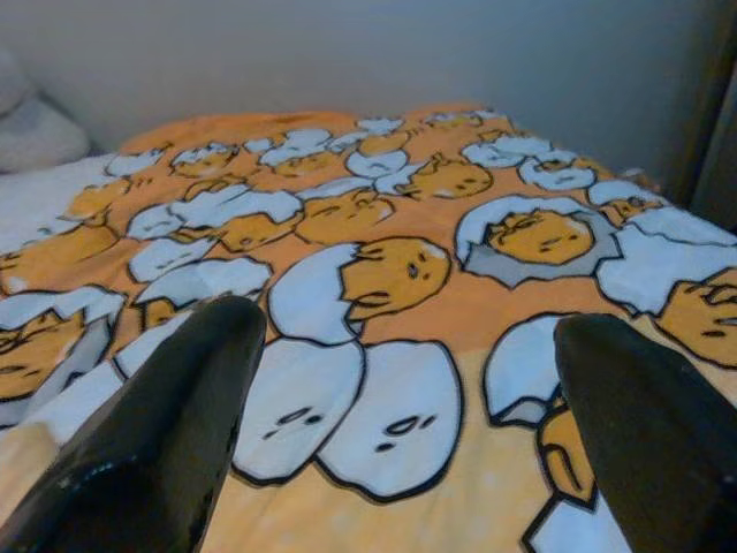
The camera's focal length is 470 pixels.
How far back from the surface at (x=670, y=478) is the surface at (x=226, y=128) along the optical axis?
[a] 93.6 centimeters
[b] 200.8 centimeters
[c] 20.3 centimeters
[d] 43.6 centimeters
[a] 93.6 centimeters

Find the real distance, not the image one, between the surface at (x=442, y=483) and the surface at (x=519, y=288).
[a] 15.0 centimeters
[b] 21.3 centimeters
[b] 21.3 centimeters

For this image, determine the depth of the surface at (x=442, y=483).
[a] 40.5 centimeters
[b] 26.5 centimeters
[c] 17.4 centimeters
[b] 26.5 centimeters

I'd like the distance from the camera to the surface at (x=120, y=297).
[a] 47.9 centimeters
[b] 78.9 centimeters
[a] 47.9 centimeters

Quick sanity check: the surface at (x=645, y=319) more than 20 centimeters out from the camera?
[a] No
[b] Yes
[b] Yes

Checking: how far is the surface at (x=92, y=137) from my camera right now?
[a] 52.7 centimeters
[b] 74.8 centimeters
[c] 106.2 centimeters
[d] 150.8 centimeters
[c] 106.2 centimeters

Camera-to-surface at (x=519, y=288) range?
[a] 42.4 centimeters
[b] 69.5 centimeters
[a] 42.4 centimeters

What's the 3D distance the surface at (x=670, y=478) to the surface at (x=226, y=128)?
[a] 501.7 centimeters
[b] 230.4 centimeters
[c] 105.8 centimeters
[c] 105.8 centimeters

